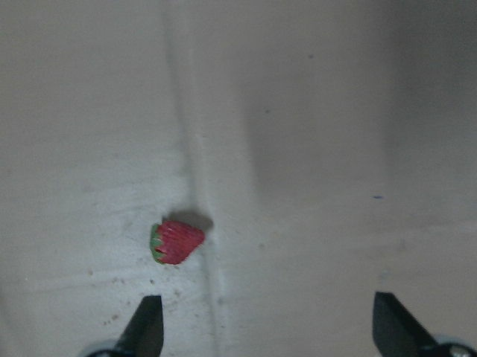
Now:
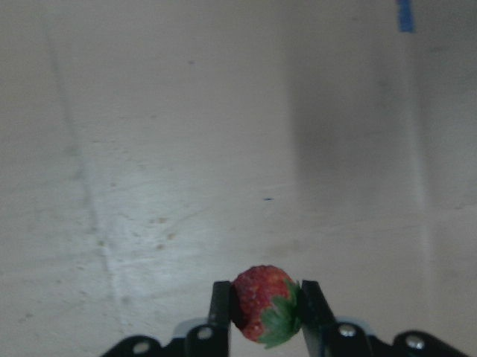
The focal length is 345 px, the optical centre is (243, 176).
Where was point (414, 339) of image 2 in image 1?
on the gripper
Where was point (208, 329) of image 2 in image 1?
on the gripper
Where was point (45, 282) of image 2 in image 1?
[139, 282]
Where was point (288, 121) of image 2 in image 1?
[400, 118]
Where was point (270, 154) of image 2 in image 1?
[380, 151]
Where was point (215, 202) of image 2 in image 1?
[321, 200]
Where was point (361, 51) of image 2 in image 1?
out of view
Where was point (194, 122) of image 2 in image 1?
[304, 118]
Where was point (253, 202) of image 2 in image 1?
[360, 200]
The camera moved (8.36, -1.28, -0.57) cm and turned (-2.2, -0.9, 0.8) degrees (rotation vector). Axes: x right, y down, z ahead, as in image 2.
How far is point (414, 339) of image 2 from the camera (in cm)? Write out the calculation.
In image 1: it moves with the camera, so can't triangulate
Depth by eye ≈ 10.5 cm
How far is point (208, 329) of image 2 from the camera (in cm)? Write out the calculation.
In image 1: it moves with the camera, so can't triangulate
Depth by eye ≈ 11.4 cm
